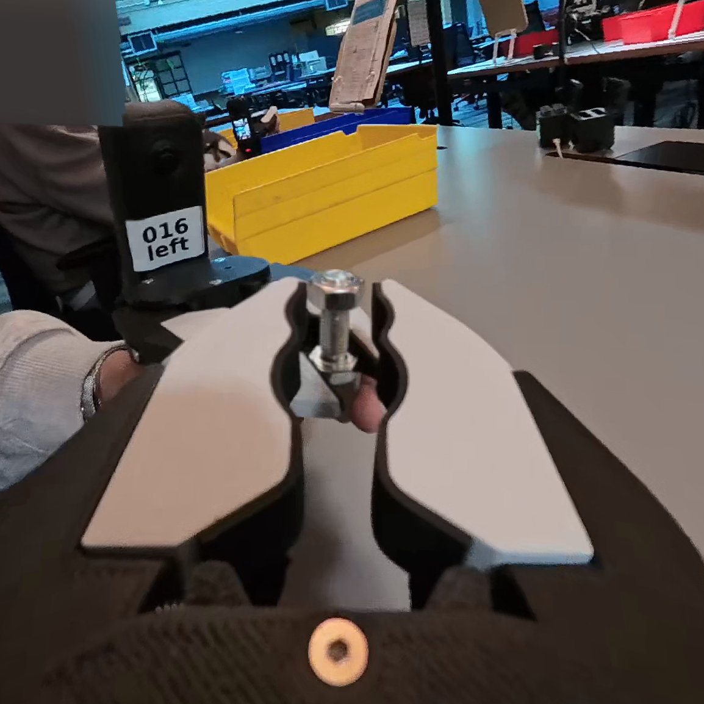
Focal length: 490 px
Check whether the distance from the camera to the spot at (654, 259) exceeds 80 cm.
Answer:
No.
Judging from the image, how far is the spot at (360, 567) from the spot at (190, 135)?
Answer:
The vector from the spot at (360, 567) to the spot at (190, 135) has a length of 21.8 cm.
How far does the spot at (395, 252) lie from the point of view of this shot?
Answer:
From the lens, the spot at (395, 252) is about 55.2 cm away.
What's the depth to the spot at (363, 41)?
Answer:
The distance between the lens and the spot at (363, 41) is 129.8 cm.
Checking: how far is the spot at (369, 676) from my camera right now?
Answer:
Looking through the camera, the spot at (369, 676) is about 5.2 cm away.
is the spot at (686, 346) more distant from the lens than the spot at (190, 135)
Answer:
Yes.
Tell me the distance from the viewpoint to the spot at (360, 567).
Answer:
The spot at (360, 567) appears at a camera distance of 23.4 cm.
